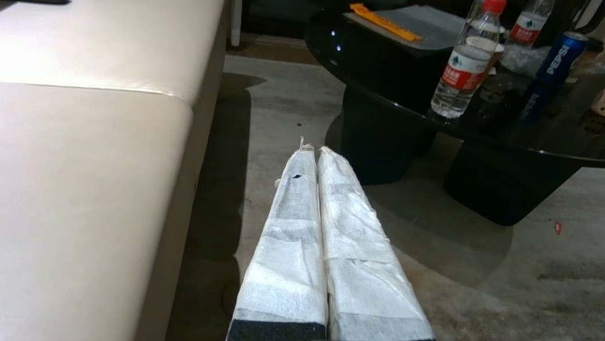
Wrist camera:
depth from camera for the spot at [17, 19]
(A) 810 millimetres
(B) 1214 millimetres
(A)
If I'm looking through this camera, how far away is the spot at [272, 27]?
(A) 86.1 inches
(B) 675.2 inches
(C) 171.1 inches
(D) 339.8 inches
(A)
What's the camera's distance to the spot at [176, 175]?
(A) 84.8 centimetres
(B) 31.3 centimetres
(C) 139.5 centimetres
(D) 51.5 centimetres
(D)
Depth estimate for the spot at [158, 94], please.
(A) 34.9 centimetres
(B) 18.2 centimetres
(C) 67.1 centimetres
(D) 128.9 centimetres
(C)
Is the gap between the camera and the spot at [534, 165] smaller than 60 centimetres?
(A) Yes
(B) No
(B)
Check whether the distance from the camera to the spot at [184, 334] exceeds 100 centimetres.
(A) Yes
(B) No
(B)
